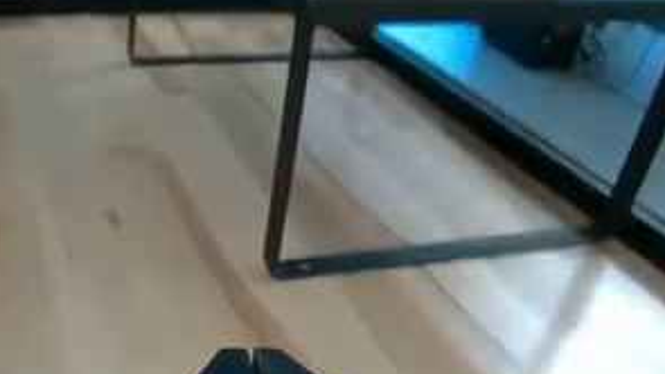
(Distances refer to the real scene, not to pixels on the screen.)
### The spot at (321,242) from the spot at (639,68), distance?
347.6 cm

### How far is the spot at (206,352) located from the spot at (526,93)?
316.3 cm

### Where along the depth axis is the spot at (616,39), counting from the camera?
368.2 cm

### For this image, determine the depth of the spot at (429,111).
59.1 cm

